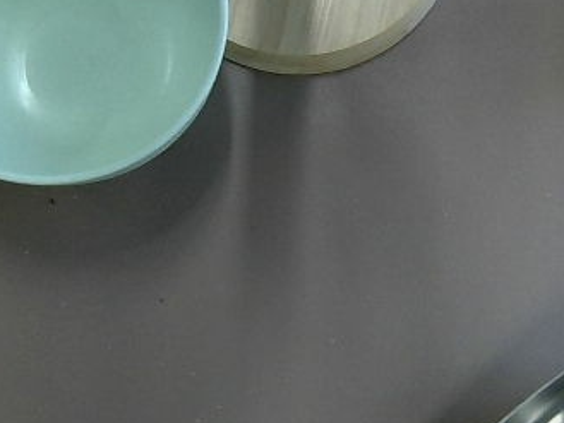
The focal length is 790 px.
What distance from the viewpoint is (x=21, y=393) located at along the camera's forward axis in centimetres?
38.3

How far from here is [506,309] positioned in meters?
0.382

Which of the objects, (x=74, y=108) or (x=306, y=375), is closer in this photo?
(x=306, y=375)

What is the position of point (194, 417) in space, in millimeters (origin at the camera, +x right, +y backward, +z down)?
(-42, -378, 99)

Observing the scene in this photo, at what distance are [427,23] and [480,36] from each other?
2.8cm

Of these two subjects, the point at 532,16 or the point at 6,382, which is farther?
the point at 532,16

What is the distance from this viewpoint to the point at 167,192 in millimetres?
401

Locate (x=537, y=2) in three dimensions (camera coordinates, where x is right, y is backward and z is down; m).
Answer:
(0.133, -0.414, -0.109)

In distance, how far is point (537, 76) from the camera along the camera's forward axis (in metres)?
0.405

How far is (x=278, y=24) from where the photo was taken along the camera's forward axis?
0.412 meters

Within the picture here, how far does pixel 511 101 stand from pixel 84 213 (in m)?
0.222

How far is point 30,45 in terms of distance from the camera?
415 mm

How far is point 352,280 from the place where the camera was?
38.8 cm

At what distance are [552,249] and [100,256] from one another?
22.4cm

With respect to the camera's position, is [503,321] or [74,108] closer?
[503,321]

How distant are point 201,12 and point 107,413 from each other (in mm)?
195

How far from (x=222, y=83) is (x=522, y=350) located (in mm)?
202

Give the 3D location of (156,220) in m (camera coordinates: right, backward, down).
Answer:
(-0.061, -0.398, 0.005)

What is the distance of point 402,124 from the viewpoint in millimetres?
403

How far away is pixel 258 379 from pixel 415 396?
0.077 m

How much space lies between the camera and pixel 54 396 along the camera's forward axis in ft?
1.255
